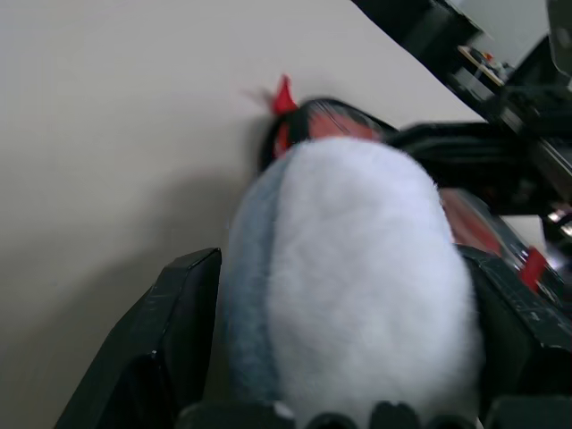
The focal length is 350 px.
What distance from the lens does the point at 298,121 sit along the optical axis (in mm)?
184

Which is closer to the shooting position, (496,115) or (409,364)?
(409,364)

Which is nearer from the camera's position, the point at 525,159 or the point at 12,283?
the point at 12,283

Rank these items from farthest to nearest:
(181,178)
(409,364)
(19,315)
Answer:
(181,178)
(19,315)
(409,364)

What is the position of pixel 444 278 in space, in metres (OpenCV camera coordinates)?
(0.032, 0.012, 0.071)

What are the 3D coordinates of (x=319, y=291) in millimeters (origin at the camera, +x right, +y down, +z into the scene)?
(6, 14, 66)

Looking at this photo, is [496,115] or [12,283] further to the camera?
[496,115]

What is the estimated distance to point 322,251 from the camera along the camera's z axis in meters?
0.07

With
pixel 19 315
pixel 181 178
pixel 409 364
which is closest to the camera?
pixel 409 364

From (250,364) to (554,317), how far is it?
0.191ft

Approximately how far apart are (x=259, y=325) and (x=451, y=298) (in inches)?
1.53

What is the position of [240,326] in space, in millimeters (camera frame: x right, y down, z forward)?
(-9, 22, 72)

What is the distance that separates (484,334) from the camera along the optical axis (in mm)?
73

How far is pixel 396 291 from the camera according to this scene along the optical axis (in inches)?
2.57

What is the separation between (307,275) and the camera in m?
0.07

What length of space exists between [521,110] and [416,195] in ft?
0.34

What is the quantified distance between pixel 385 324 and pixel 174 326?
0.04 meters

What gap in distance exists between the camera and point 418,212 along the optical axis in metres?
0.08

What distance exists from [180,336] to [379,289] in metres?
0.04

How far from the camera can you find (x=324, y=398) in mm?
61

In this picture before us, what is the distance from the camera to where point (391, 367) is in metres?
0.06

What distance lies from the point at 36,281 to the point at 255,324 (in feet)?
0.20

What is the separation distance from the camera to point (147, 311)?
0.07 metres
